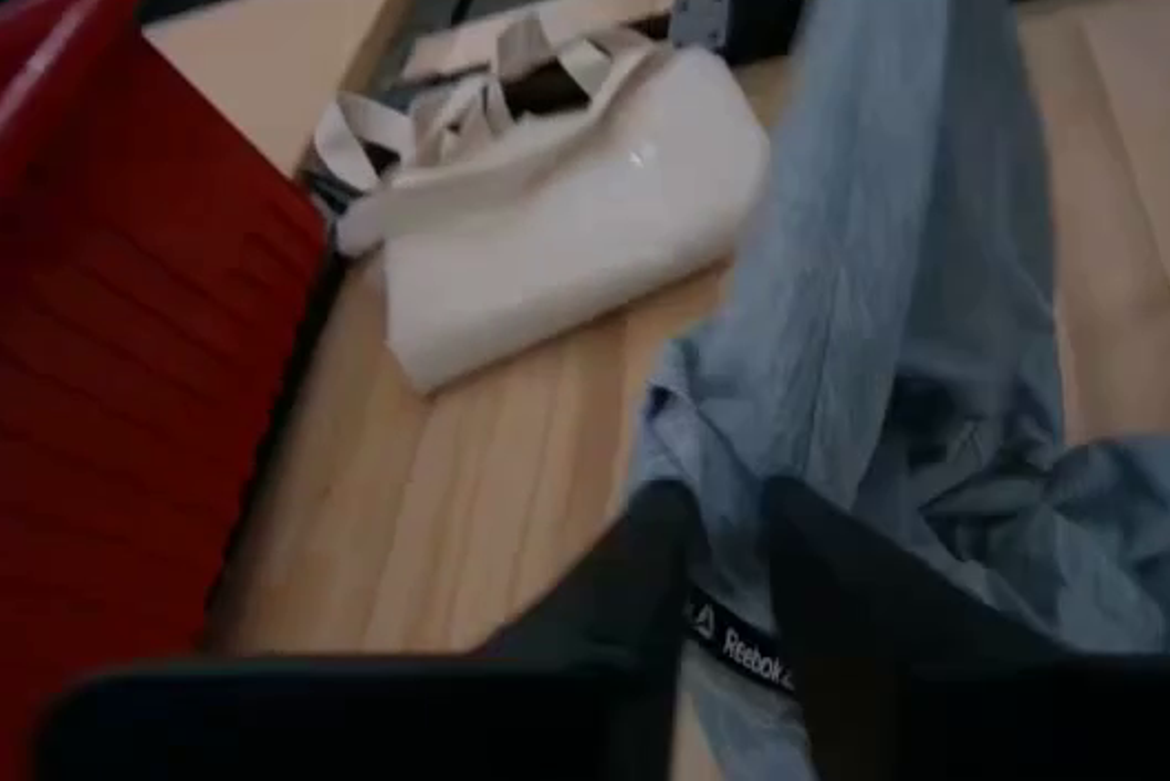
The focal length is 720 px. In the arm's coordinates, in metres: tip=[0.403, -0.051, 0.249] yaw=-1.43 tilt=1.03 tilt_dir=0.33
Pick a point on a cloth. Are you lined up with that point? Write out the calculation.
Cloth: pixel (863, 381)
Going straight down, the gripper lands at: (737, 518)
Error right in the image ≈ 0.024 m
Error up in the image ≈ 0.032 m
Image right, in the arm's axes = (cos(yaw), sin(yaw)) = (cos(-1.43), sin(-1.43)) = (0.140, -0.990)
Image up, in the arm's axes = (-sin(yaw), cos(yaw)) = (0.990, 0.140)
Move = error right · image right + error up · image up = 0.024 · (0.140, -0.990) + 0.032 · (0.990, 0.140) = (0.035, -0.019) m
Goal = tip + move = (0.403, -0.051) + (0.035, -0.019) = (0.438, -0.070) m
Distance to move = √(0.035² + (-0.019)²) = 0.040 m
Lined up (within 0.02 m)? 0.040 ≥ 0.02, so no
